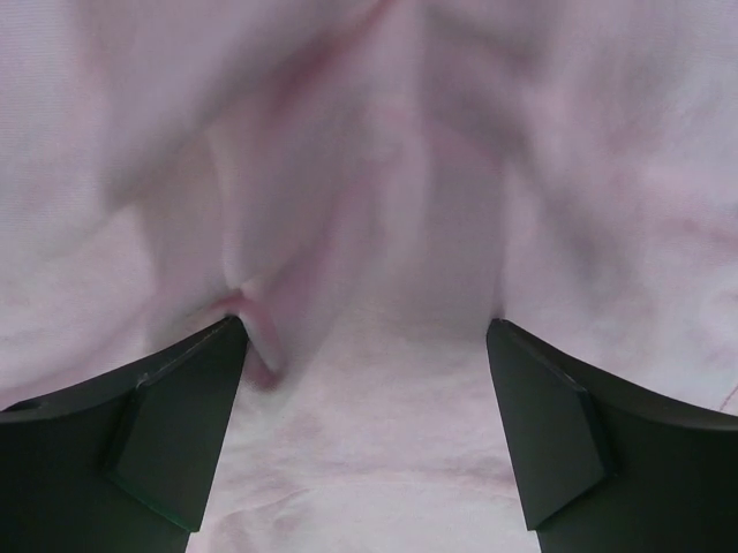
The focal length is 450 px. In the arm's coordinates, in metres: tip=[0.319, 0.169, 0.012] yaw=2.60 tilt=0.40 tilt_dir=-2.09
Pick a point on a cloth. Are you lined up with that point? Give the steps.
Cloth: at (367, 177)
Going straight down, the gripper lands at: (362, 330)
Gap right in the picture ≈ 0.002 m
Gap up in the picture ≈ 0.051 m
Picture right, in the arm's axes = (cos(yaw), sin(yaw)) = (cos(2.60), sin(2.60)) = (-0.857, 0.516)
Picture up, in the arm's axes = (-sin(yaw), cos(yaw)) = (-0.516, -0.857)
Move = gap right * picture right + gap up * picture up = 0.002 * (-0.857, 0.516) + 0.051 * (-0.516, -0.857) = (-0.028, -0.043) m
New position = tip + move = (0.319, 0.169) + (-0.028, -0.043) = (0.291, 0.126) m
Distance to move = sqrt((-0.028)^2 + (-0.043)^2) = 0.051 m
Lined up (within 0.02 m)? 0.051 >= 0.02, so no
